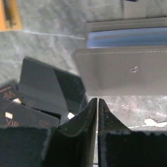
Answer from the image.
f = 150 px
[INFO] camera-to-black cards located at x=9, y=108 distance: 23 cm
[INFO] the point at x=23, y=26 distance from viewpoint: 18 cm
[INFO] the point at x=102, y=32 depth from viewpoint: 16 cm
